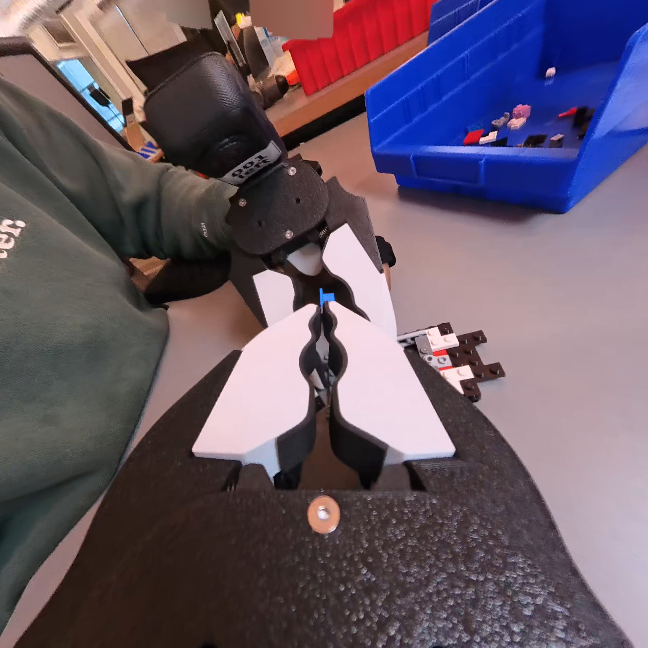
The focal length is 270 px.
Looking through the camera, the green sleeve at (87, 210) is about 32 cm away.
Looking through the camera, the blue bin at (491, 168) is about 21 cm away.
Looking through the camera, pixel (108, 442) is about 23 cm away.
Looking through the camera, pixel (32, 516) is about 20 cm away.
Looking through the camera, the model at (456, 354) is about 17 cm away.
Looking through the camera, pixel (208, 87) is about 10 cm away.
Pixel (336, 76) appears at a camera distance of 63 cm.
